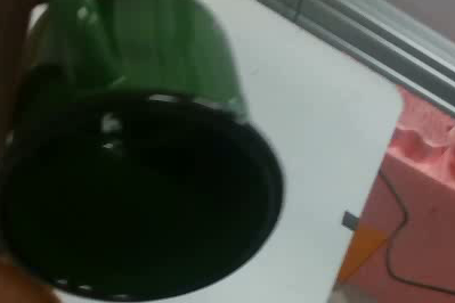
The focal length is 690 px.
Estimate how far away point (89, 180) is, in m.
0.272
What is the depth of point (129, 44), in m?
0.195
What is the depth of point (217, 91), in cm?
19.5
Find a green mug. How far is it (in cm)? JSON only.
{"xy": [138, 189], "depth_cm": 27.5}
